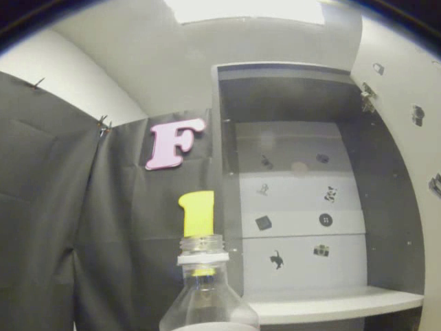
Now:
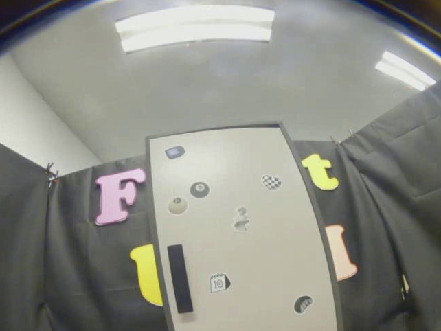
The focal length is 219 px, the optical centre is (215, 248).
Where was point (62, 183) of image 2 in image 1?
[114, 132]
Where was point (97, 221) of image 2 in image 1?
[147, 166]
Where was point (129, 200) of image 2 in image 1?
[185, 147]
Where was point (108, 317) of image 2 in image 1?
[140, 270]
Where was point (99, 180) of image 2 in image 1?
[154, 128]
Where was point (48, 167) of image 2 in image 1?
[101, 119]
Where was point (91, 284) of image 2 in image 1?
[128, 231]
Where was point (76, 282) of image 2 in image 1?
[112, 228]
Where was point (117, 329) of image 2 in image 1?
[147, 284]
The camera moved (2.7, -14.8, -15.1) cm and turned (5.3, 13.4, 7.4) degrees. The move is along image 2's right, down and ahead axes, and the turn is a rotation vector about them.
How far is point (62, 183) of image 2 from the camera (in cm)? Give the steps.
Match in image 1: (114, 132)
Lens distortion: too large to triangulate
Estimated depth ≈ 112.4 cm
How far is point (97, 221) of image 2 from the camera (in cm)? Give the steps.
Match in image 1: (147, 166)
Lens distortion: too large to triangulate
Estimated depth ≈ 106.6 cm
